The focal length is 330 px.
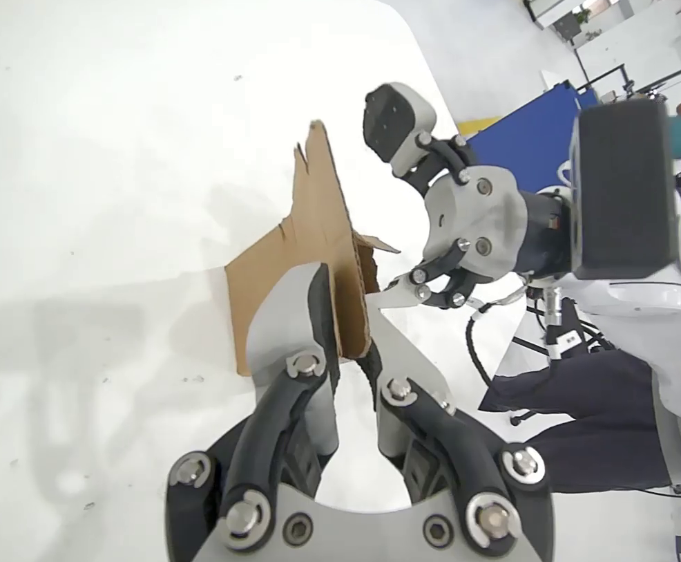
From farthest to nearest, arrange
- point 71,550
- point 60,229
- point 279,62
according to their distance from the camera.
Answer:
point 279,62 > point 60,229 > point 71,550

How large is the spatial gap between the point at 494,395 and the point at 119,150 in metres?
1.25

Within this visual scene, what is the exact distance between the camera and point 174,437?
19.9cm

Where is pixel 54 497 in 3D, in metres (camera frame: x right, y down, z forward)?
(-0.143, 0.107, 0.158)

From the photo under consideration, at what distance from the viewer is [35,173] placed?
19.3 centimetres

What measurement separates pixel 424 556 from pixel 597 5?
7.77 meters

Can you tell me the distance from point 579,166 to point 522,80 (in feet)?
16.94

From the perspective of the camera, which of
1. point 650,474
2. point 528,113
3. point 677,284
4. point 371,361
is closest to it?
point 371,361

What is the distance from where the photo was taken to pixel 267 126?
317 millimetres

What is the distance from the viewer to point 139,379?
19.8cm

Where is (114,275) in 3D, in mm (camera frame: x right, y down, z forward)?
(-136, -3, 205)

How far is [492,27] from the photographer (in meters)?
3.91

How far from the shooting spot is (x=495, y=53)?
3.69 metres

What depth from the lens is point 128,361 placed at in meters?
0.20

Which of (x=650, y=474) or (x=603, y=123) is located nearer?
(x=603, y=123)

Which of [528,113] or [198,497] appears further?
[528,113]

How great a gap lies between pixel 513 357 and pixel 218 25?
220.3 cm

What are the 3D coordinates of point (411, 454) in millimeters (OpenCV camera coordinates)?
(18, 43, 79)

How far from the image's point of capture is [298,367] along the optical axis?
89 mm

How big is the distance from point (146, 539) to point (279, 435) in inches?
6.97

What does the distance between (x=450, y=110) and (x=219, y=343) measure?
2674mm

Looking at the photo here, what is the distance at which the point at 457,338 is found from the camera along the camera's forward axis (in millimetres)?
431

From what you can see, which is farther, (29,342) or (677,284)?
(677,284)
